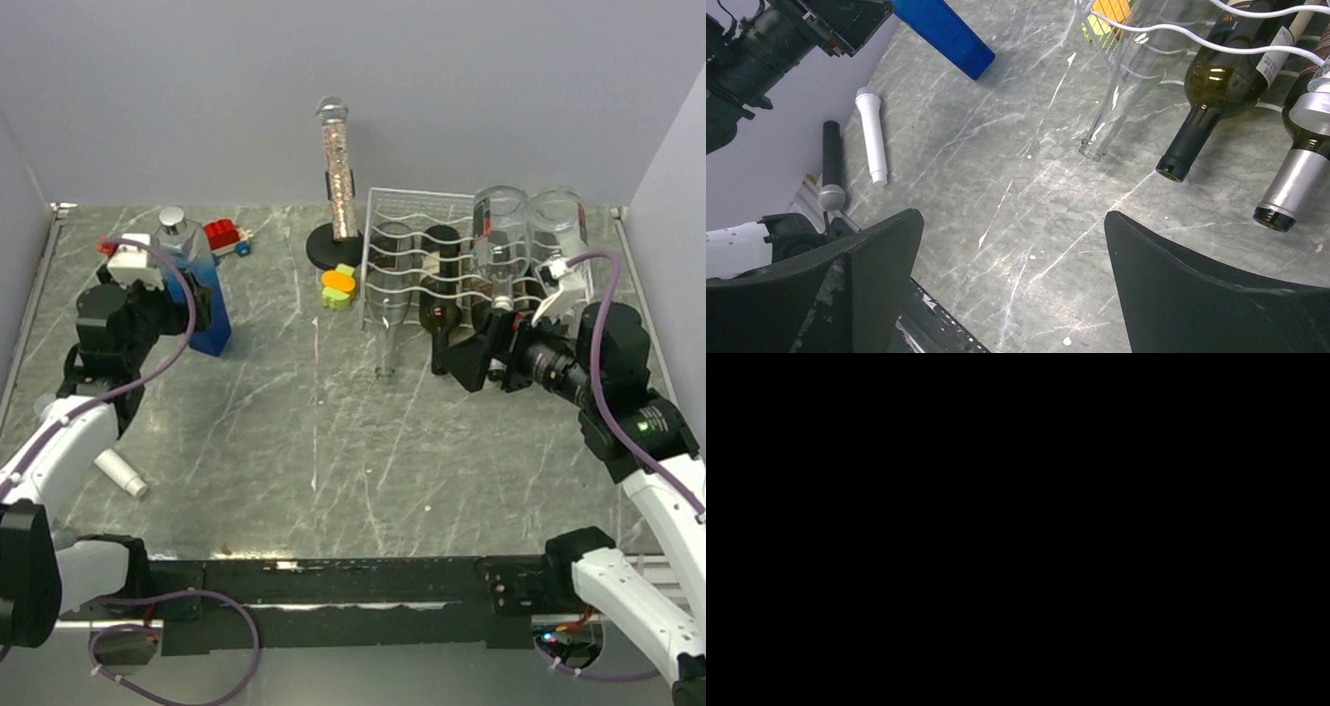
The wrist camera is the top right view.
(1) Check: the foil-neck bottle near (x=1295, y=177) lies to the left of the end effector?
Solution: no
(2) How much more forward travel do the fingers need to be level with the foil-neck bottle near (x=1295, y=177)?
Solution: 0.089 meters
